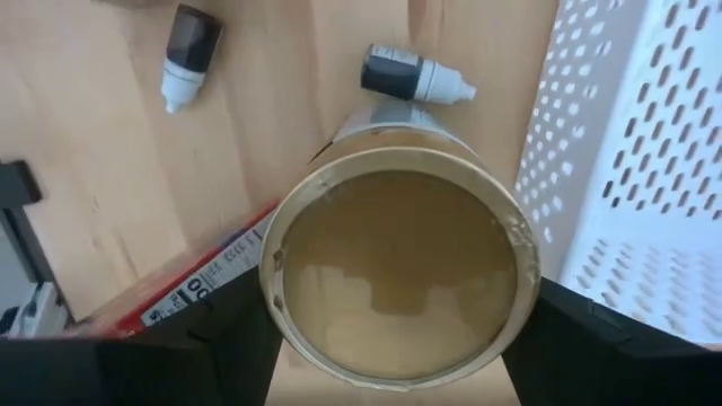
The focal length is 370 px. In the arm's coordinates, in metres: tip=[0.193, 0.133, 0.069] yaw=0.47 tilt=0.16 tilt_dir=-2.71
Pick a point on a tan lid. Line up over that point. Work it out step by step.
Tan lid: at (397, 271)
Where the gripper would land: (393, 267)
Error right in the picture ≈ 0.002 m
Error up in the picture ≈ 0.016 m
Picture right, in the arm's axes = (cos(yaw), sin(yaw)) = (cos(0.47), sin(0.47)) = (0.892, 0.453)
Picture up, in the arm's axes = (-sin(yaw), cos(yaw)) = (-0.453, 0.892)
Move = error right × picture right + error up × picture up = 0.002 × (0.892, 0.453) + 0.016 × (-0.453, 0.892) = (-0.005, 0.015) m
Goal = tip + move = (0.193, 0.133) + (-0.005, 0.015) = (0.188, 0.148) m
Distance to move = √((-0.005)² + 0.015²) = 0.016 m
Lined up before the move (within 0.02 m)? 0.016 < 0.02, so yes
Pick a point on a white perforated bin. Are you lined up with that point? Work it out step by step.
White perforated bin: at (633, 169)
Where the gripper would land: (393, 267)
Error right in the picture ≈ 0.103 m
Error up in the picture ≈ 0.014 m
Picture right, in the arm's axes = (cos(yaw), sin(yaw)) = (cos(0.47), sin(0.47)) = (0.892, 0.453)
Picture up, in the arm's axes = (-sin(yaw), cos(yaw)) = (-0.453, 0.892)
Move = error right × picture right + error up × picture up = 0.103 × (0.892, 0.453) + 0.014 × (-0.453, 0.892) = (0.086, 0.059) m
Goal = tip + move = (0.193, 0.133) + (0.086, 0.059) = (0.279, 0.192) m
Distance to move = √(0.086² + 0.059²) = 0.104 m
Lined up (within 0.02 m)? 0.104 ≥ 0.02, so no
